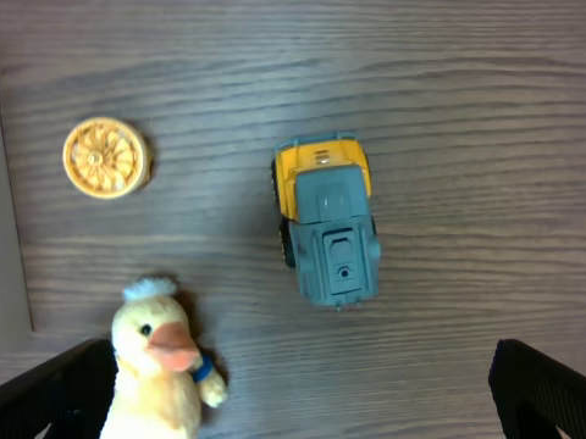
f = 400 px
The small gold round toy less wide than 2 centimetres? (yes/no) No
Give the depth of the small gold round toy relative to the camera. 25.1 centimetres
